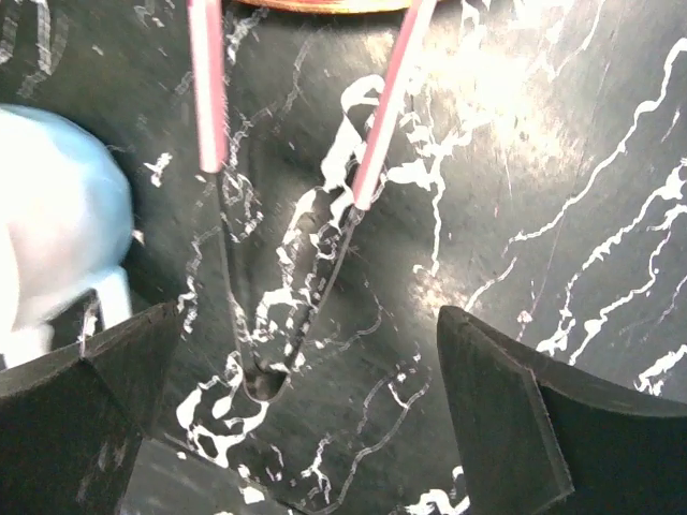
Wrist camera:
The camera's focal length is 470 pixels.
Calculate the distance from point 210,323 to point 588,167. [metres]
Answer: 0.188 m
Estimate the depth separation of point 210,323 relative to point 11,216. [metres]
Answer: 0.100 m
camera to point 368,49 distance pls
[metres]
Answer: 0.191 m
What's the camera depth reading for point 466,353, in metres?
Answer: 0.120 m
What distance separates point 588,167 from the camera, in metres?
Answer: 0.200 m
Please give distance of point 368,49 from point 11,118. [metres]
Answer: 0.136 m
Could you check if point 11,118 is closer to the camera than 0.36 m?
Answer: yes
